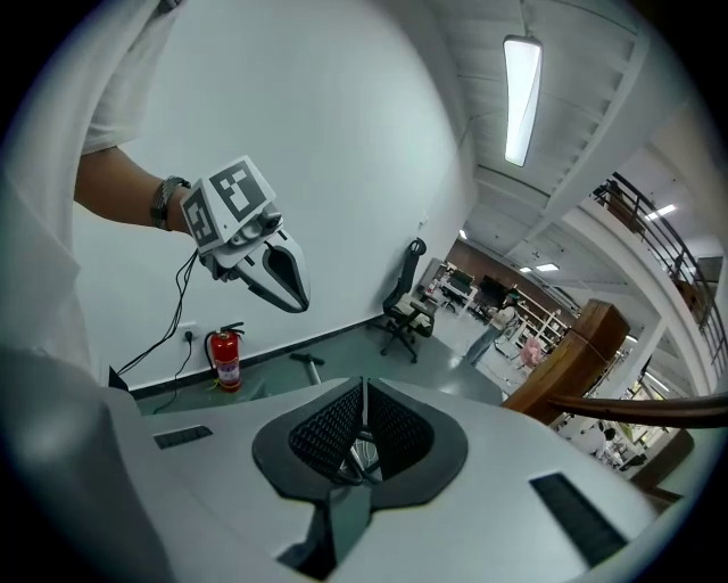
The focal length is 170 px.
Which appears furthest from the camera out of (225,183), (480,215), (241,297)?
(480,215)

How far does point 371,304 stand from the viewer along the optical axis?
1.793 metres

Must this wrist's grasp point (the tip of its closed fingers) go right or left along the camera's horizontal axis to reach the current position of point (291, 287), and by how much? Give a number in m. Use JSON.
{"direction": "left", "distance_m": 0.097}

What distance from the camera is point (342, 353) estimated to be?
4.721ft

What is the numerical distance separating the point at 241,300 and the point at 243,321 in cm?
13.9

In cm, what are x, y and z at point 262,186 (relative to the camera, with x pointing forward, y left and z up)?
(15.8, 11.6, 12.1)

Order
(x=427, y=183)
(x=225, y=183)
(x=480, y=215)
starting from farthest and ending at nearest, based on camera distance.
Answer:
(x=480, y=215) → (x=427, y=183) → (x=225, y=183)

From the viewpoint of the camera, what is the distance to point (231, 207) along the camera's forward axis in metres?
0.129

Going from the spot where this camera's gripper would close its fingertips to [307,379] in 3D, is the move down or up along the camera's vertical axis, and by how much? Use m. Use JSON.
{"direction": "down", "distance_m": 0.534}

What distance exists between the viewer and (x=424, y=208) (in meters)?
1.455

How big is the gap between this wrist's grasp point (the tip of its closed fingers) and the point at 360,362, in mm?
1439

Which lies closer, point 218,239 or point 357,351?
point 218,239

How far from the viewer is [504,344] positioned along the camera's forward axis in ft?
13.369

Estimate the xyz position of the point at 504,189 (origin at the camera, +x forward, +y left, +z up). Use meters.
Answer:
(1.701, -1.840, 1.384)

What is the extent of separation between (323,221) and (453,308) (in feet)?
18.435

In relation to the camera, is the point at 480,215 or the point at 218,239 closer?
the point at 218,239

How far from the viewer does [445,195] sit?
1604mm

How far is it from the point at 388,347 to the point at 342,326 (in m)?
0.521

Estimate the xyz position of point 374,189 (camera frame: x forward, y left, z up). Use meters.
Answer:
(0.913, -0.054, 0.608)

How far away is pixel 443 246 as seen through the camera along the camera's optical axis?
255.5 cm

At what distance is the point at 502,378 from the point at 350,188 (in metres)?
4.053

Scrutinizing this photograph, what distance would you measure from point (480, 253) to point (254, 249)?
21.797ft

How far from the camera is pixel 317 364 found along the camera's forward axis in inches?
48.07

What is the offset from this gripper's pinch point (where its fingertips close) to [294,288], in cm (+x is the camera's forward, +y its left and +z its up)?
(12.4, 9.3, 6.0)

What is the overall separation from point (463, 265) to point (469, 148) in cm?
486.5

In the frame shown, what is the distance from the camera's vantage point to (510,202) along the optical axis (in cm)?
221.4

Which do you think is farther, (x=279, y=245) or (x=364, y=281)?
(x=364, y=281)
